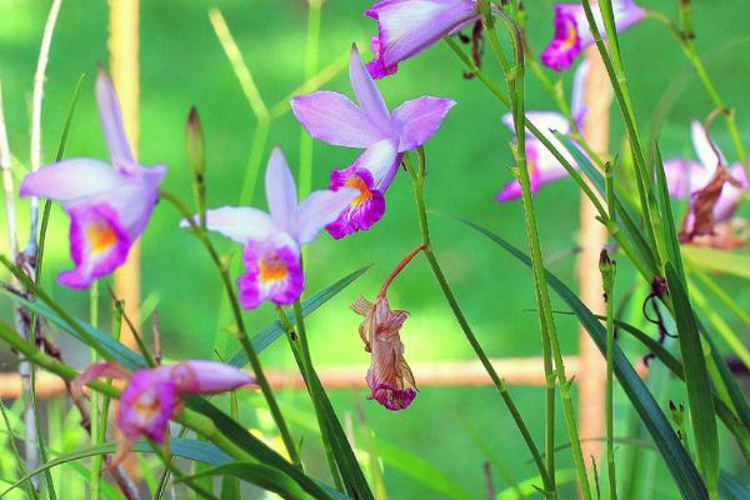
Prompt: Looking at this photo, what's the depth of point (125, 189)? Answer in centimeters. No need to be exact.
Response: 59

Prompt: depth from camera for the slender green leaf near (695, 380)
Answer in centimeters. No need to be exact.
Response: 69

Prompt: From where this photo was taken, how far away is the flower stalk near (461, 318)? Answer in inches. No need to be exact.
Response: 28

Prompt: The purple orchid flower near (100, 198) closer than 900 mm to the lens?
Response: Yes

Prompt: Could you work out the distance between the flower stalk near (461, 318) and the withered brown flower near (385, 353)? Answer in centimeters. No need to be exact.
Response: 3

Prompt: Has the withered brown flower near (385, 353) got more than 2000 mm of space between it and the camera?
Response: No

